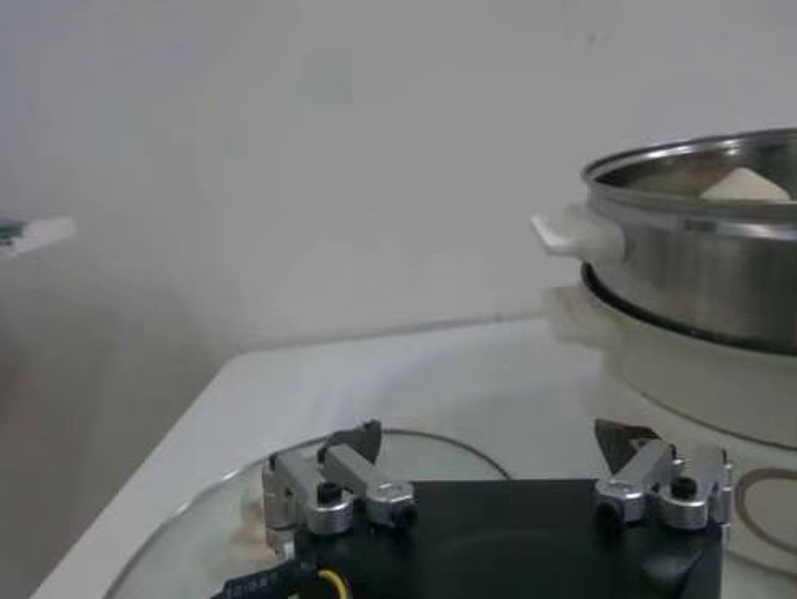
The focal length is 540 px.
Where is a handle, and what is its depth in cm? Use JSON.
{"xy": [578, 233], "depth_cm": 31.5}
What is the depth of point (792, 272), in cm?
23.6
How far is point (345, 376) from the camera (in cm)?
60.0
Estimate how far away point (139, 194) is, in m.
0.634
